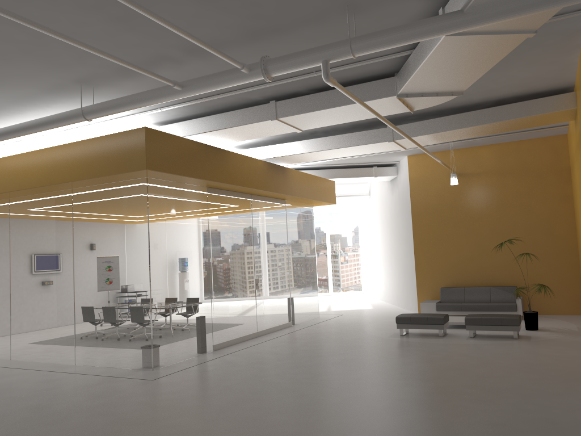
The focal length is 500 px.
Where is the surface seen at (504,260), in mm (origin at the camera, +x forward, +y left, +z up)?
(13141, -5579, -1119)

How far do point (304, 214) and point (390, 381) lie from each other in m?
7.70

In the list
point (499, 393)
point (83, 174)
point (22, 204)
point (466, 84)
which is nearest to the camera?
point (499, 393)

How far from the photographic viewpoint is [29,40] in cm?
596

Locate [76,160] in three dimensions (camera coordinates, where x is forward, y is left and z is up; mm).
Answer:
(8754, 3717, 992)

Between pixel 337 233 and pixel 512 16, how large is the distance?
58.0 feet

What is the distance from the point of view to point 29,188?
930cm

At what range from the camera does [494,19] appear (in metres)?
4.87

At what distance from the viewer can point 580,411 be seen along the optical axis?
17.5 ft

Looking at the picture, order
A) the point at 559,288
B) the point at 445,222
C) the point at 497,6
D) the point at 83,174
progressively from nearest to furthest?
the point at 497,6
the point at 83,174
the point at 559,288
the point at 445,222

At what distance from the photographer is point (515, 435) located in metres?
4.75

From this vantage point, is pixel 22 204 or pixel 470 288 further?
pixel 470 288

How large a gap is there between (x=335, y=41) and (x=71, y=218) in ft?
20.0

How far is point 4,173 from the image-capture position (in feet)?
31.7

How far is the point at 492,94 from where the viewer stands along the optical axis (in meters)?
9.03

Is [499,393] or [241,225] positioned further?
[241,225]

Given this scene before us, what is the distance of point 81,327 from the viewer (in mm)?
9262

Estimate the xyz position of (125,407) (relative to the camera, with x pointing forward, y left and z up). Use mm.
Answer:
(6362, 2084, -2392)

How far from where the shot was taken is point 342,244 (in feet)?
73.1

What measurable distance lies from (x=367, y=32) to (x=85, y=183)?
5632 mm

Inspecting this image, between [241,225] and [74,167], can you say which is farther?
[241,225]

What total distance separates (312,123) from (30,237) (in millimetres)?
6051

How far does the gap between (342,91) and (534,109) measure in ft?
15.5
